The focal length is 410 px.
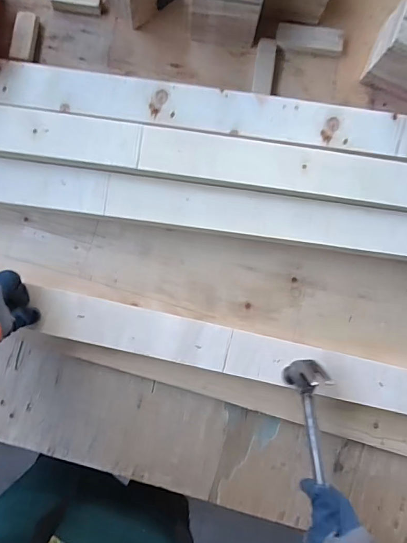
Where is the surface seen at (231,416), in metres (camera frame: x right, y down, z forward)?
(0.038, 0.200, 0.553)

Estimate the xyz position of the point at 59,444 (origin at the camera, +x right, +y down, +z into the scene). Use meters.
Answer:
(-0.196, 0.235, 0.535)

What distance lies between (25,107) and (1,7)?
160 mm

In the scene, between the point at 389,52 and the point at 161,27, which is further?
the point at 161,27

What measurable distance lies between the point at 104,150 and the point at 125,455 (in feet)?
1.33

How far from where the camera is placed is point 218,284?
0.56m

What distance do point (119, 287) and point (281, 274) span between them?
0.22 meters

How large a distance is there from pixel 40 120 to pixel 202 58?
24.4 centimetres

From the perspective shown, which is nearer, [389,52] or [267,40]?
[389,52]

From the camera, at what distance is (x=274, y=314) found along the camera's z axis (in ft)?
1.83

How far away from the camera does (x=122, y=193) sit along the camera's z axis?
53.4 centimetres

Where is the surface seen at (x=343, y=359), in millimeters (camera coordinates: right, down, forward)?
(178, 114, 527)

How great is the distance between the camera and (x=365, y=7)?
2.034 feet

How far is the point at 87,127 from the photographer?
525mm

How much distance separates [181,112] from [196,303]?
253 millimetres

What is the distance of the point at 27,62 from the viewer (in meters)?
0.55

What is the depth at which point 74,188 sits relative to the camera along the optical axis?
531 mm

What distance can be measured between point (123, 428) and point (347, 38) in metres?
0.63

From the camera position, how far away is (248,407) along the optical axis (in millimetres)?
549

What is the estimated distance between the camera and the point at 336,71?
59.8cm
